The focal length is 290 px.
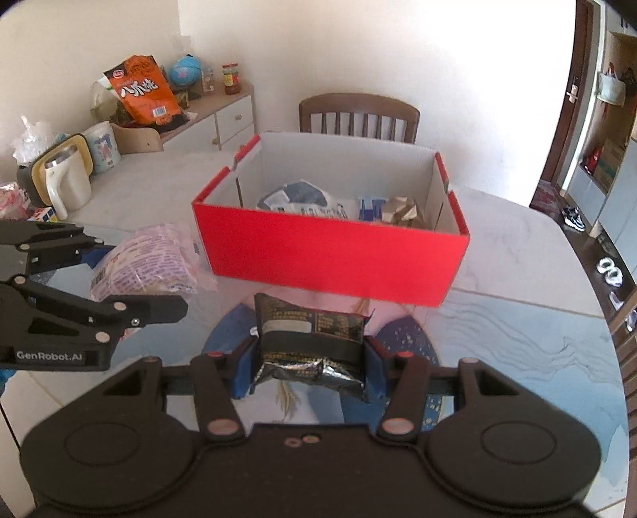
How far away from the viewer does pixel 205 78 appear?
1.033 meters

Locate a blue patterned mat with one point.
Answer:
[498, 319]

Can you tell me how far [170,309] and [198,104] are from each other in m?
1.090

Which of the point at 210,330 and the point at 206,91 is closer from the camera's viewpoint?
the point at 210,330

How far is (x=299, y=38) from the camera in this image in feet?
2.886

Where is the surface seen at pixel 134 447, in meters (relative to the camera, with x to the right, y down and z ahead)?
(-0.035, 0.034, 0.043)

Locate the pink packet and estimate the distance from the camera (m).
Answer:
[147,267], 0.147 m

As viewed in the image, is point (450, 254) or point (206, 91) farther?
point (206, 91)

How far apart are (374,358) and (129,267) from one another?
0.137 metres

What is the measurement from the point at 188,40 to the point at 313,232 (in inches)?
51.51

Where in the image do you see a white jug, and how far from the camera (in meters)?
(66, 179), 0.439 meters

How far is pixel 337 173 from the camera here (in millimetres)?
447

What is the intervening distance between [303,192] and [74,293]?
37.7cm

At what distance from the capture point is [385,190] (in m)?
0.449

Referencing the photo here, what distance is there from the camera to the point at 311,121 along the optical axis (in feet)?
3.390

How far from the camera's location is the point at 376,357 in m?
0.110

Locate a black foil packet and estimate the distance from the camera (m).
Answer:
[309, 339], 0.126 m

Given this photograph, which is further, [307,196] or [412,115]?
[412,115]

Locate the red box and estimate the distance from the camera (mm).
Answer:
(331, 259), 298 mm

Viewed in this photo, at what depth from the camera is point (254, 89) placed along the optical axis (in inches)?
42.47

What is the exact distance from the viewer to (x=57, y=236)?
15.2cm

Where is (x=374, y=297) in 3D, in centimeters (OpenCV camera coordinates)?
(7.1, 2.8, 33.1)
